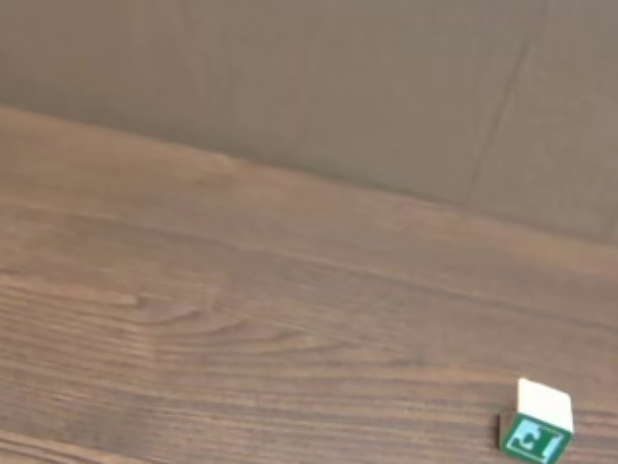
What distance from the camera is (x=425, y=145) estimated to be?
0.61 metres

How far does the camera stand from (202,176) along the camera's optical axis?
1.849 ft

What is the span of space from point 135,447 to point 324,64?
0.40 meters

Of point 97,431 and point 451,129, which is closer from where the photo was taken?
point 97,431

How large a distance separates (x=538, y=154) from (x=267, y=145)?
254mm

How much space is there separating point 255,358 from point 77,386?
0.10 m

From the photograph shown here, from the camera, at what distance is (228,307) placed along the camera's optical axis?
40.7cm

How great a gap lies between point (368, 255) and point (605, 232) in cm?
28.0

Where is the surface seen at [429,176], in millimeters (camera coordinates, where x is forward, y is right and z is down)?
(625, 115, -53)

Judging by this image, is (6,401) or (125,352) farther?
(125,352)

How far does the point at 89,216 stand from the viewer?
1.523 feet

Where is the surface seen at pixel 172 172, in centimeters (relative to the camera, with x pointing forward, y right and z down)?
(55.5, -11.9, -5.1)

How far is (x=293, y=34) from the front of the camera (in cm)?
57.4

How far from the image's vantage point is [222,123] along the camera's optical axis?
616 mm

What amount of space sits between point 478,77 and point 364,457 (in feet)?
1.25

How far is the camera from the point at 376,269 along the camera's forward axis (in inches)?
19.28

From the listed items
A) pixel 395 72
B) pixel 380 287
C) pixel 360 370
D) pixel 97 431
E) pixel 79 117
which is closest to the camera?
pixel 97 431

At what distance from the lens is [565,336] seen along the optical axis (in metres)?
0.47

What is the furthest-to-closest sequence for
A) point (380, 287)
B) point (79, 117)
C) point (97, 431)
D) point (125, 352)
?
point (79, 117)
point (380, 287)
point (125, 352)
point (97, 431)

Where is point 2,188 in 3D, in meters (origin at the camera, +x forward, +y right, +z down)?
(0.470, -0.229, -0.033)

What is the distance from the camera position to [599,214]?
633mm

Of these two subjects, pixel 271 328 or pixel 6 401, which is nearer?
pixel 6 401

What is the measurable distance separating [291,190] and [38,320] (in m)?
0.28
